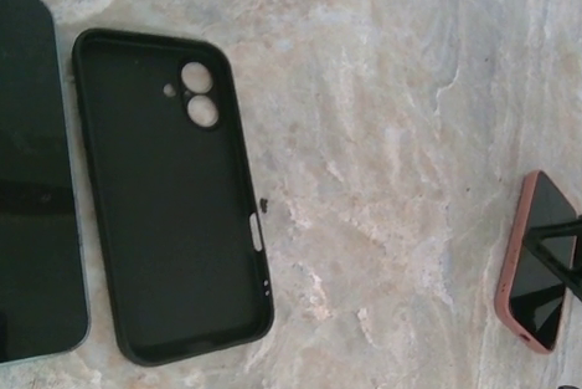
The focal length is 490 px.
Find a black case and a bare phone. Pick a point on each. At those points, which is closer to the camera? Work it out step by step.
Black case: pixel (170, 196), depth ≈ 22.6 cm
Bare phone: pixel (524, 277), depth ≈ 37.7 cm
Depths: 22.6 < 37.7
Closer to the camera: black case
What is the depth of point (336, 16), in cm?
31.9
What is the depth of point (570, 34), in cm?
54.6
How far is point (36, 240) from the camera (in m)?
0.184
